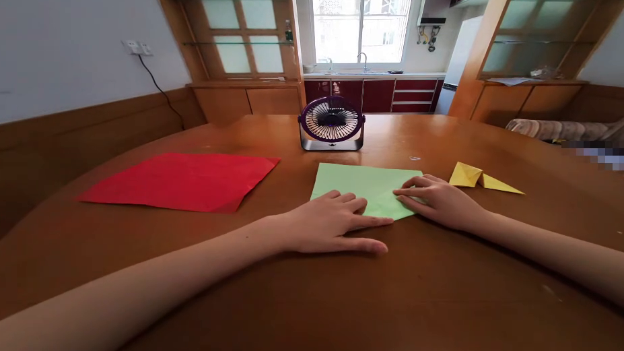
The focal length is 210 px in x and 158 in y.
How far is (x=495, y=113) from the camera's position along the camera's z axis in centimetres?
149.9

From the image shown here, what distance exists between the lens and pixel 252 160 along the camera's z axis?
0.52 meters

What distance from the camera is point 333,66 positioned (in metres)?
2.91

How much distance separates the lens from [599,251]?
0.19 m

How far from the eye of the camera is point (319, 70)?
9.560ft

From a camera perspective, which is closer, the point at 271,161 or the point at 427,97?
the point at 271,161

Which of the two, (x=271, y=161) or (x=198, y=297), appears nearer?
(x=198, y=297)

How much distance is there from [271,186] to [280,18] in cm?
187.0

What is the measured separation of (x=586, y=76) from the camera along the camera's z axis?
4.494 ft

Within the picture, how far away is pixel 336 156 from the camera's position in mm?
522

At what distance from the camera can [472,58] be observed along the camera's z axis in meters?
1.45

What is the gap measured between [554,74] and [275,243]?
287.1 centimetres

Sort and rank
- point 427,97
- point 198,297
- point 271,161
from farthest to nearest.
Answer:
1. point 427,97
2. point 271,161
3. point 198,297

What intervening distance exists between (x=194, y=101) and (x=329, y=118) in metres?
1.64

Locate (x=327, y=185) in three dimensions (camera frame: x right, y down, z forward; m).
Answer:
(0.030, 0.021, 0.386)

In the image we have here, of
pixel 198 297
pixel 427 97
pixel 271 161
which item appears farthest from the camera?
pixel 427 97

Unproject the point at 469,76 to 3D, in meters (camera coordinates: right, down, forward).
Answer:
(1.323, -1.100, 1.527)

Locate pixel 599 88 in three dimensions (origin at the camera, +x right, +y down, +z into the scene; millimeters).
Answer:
(2053, -816, 1200)

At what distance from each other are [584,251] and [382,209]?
21.7 centimetres

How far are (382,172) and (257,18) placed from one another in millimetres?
1933

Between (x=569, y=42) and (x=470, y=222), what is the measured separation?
265.3cm

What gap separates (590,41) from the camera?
1.27 metres
